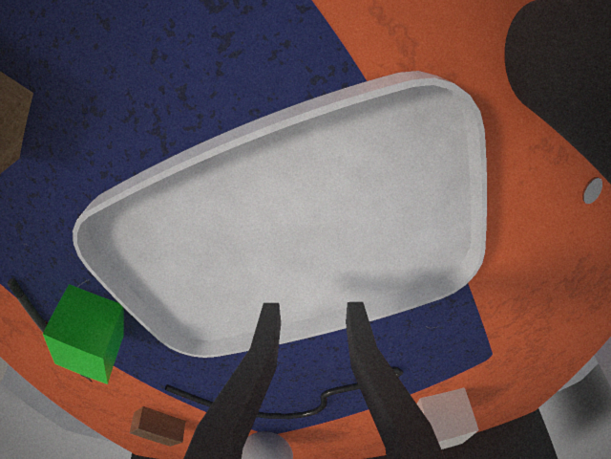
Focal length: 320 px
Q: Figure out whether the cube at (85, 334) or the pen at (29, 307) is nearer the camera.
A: the cube
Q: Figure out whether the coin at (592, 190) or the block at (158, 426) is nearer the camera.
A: the coin
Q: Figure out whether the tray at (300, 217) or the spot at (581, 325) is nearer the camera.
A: the tray at (300, 217)
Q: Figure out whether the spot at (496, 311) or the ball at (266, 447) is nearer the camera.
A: the spot at (496, 311)
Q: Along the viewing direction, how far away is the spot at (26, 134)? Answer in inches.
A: 4.2 inches
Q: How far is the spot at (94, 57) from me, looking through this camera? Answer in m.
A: 0.093 metres
